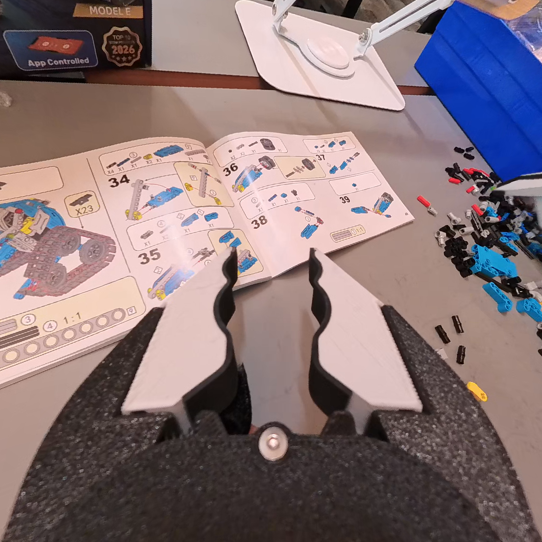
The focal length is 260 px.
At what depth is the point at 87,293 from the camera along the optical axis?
0.150m

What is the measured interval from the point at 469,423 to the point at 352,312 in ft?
0.136

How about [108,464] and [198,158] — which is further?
[198,158]

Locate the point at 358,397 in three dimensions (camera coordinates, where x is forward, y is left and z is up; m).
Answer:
(0.063, -0.022, -0.031)

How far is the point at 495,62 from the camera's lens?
34.7cm

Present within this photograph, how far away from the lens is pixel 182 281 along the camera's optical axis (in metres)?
0.160

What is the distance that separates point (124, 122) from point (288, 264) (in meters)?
0.173

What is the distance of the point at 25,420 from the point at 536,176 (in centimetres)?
49.4

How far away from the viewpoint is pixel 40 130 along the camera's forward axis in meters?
0.187

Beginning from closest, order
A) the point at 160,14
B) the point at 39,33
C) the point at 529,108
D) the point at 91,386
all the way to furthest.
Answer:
the point at 91,386 < the point at 39,33 < the point at 160,14 < the point at 529,108

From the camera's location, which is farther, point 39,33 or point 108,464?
point 39,33

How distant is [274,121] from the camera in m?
0.272

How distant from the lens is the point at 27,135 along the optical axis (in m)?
0.183

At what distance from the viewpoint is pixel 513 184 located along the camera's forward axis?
0.305 metres

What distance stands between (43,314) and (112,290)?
3.4 cm

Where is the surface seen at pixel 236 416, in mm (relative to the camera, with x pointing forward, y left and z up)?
(153, 20, -87)

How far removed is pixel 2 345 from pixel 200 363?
0.425 feet

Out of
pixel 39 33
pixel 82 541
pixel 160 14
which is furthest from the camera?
pixel 160 14

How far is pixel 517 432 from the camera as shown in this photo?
0.209 meters

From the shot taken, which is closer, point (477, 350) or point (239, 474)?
point (239, 474)

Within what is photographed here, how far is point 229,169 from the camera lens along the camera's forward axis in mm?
217

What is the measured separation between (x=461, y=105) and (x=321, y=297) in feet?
1.583

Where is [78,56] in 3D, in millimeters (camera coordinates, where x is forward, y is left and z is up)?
(208, 148, 165)
